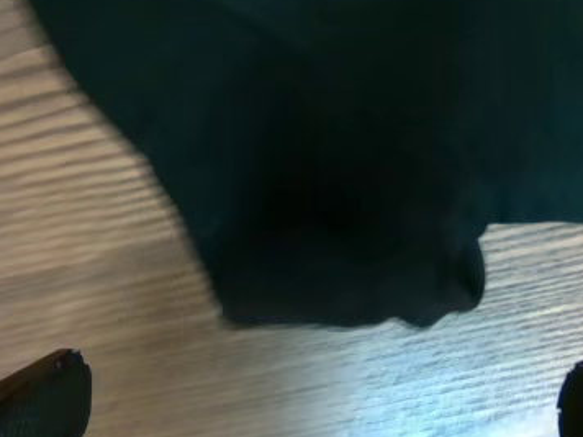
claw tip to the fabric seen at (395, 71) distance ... 4 in
